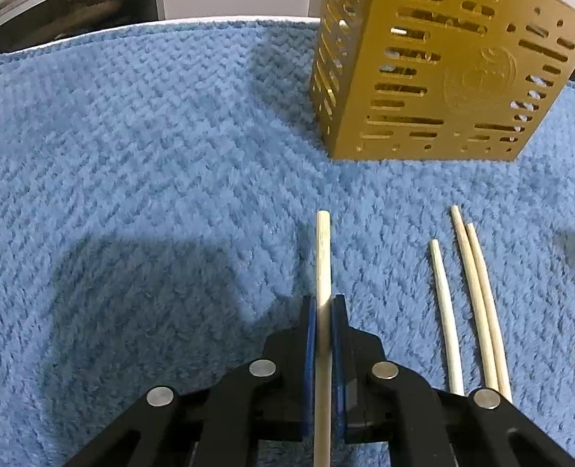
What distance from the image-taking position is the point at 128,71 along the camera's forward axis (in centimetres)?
22.9

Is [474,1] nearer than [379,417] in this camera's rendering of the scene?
No

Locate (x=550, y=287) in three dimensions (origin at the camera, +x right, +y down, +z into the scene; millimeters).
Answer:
(157, 34, 150)

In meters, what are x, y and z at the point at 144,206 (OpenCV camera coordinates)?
(-0.077, -0.014, 0.164)

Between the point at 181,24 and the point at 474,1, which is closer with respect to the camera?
the point at 474,1

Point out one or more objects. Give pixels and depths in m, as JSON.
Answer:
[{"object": "blue textured towel", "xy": [109, 184], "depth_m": 0.169}]

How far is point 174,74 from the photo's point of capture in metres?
0.226

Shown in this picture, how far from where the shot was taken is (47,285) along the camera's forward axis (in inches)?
5.36

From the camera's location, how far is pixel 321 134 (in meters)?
0.198

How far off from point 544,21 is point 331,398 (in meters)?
0.205

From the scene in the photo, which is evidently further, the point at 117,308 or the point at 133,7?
the point at 133,7

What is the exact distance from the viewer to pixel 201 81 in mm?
221

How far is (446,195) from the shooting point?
0.179 m

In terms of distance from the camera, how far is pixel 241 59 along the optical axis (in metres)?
0.239

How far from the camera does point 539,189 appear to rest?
191 millimetres

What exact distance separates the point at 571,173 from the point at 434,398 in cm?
27.4

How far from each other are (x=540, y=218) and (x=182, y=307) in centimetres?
22.7

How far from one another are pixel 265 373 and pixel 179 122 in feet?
0.560
